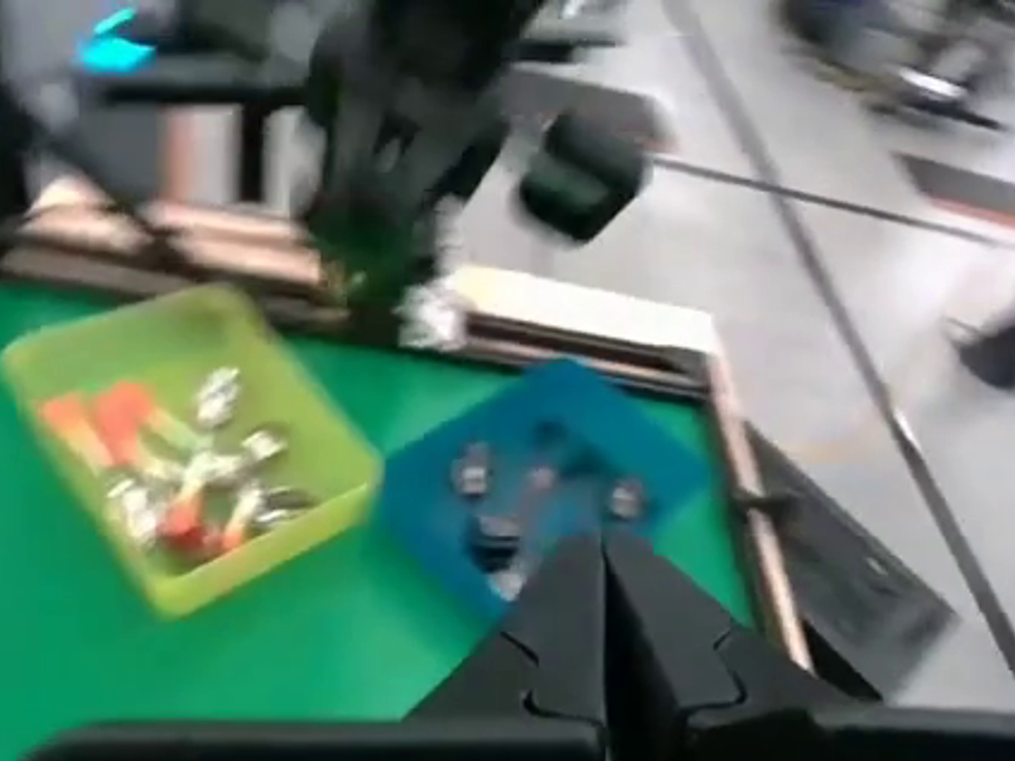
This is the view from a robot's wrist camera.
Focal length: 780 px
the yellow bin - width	7.9 inches
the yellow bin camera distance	26.6 inches
